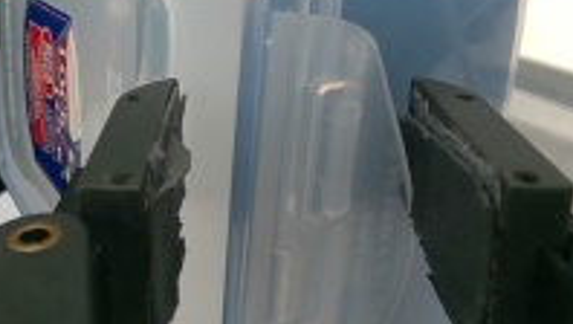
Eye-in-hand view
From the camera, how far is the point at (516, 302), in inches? 3.2 in
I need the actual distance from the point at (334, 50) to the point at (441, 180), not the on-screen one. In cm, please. 2.5 cm
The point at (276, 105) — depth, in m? 0.095 m
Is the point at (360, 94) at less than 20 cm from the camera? yes
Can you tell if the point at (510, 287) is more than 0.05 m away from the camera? yes
